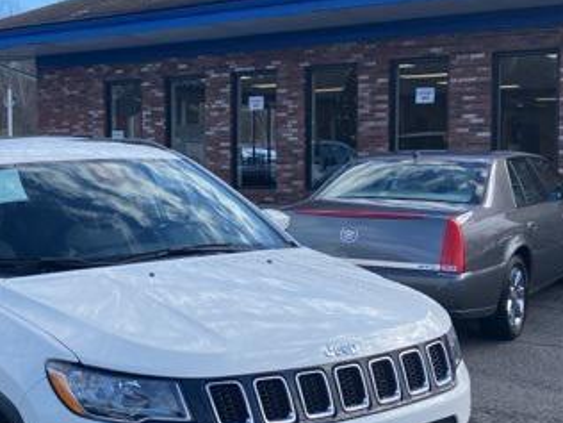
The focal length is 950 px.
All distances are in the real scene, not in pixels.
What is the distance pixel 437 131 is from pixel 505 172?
765cm

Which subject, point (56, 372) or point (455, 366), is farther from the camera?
point (455, 366)

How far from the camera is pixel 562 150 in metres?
15.0

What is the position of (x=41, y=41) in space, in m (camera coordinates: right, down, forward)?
(-4.51, -3.20, 17.50)

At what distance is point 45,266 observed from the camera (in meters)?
3.69

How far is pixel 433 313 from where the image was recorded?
3.69 meters

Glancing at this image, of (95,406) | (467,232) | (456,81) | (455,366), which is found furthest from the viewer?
(456,81)

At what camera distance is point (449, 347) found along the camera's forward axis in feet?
11.9

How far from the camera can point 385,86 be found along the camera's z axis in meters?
16.2

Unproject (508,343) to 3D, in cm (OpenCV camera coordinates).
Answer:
(180, 106, 782)

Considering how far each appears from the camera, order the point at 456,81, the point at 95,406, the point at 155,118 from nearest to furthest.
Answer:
1. the point at 95,406
2. the point at 456,81
3. the point at 155,118

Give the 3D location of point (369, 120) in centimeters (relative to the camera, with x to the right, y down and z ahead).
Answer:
(148, -154, 1640)

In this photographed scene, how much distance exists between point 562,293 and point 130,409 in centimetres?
807

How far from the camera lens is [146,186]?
448 cm

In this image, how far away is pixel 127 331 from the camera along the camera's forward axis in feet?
9.91

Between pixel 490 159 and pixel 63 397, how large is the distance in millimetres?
6030

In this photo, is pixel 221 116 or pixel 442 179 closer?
pixel 442 179

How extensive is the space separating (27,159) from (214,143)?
1374 cm

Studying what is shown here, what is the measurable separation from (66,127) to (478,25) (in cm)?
898

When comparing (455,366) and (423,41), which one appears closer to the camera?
(455,366)

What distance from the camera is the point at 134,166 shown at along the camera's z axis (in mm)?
4602

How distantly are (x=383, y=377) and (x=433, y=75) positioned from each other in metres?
13.3

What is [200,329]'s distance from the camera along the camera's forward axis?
10.1 feet
